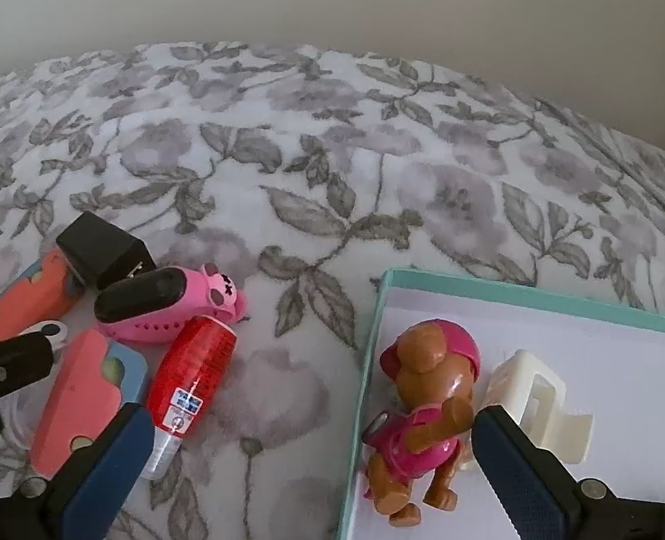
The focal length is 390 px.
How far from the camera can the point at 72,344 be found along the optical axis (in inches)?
5.18

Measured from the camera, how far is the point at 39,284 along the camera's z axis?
163 millimetres

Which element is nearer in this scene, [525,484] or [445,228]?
[525,484]

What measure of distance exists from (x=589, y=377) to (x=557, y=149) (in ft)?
0.66

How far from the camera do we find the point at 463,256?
209mm

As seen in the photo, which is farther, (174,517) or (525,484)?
(174,517)

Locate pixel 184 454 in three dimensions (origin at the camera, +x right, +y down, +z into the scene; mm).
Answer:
(-63, 79, 143)

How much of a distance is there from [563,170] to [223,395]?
29.1 cm

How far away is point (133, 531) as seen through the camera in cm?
12.0

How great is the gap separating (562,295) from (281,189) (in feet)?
0.55

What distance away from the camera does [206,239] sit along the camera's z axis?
20.6 centimetres

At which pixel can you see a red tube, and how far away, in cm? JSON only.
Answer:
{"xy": [189, 385], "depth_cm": 14.2}

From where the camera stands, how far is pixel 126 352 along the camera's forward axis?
14.0cm

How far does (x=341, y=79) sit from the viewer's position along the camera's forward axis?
1.013ft

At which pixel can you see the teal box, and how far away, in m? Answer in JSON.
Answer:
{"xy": [553, 310], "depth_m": 0.170}

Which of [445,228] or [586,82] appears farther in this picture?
[586,82]

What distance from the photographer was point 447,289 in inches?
6.66

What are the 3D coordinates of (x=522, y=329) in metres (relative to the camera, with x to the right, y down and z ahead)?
(0.097, 0.029, 0.179)

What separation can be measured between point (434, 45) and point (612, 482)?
16.06 inches

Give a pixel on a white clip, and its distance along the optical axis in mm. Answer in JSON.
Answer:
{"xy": [534, 404], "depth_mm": 136}
